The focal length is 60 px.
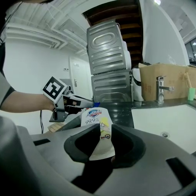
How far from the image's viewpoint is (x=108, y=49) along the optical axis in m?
0.568

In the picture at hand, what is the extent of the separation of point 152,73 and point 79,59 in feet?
9.598

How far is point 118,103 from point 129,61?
529mm

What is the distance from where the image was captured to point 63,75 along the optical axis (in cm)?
182.2

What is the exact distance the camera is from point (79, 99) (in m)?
0.210

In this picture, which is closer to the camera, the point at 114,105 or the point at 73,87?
the point at 114,105

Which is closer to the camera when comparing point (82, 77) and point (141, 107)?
point (141, 107)

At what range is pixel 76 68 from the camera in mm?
2289

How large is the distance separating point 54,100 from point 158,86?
0.529 m

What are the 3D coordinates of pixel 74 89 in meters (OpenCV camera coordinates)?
(-0.942, -0.338, 2.248)

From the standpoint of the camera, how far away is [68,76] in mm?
1994

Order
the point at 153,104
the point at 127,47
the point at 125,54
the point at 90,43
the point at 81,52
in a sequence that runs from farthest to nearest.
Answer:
1. the point at 81,52
2. the point at 127,47
3. the point at 90,43
4. the point at 125,54
5. the point at 153,104

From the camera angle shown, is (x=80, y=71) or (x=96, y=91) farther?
(x=80, y=71)

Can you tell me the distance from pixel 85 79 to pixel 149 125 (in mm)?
2961

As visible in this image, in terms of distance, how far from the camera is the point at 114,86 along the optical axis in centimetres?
66.7

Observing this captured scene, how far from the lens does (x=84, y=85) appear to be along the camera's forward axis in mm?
2771

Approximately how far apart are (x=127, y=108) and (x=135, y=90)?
1.085 metres

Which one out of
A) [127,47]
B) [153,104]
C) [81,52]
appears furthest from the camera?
[81,52]

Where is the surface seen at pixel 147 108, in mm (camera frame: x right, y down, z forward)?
(273, 64, 255)

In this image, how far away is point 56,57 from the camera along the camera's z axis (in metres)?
1.521

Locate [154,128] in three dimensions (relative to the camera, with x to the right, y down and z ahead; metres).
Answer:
(0.188, 0.108, 0.128)

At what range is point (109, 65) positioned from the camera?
0.624m

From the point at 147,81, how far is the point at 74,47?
284.8 cm
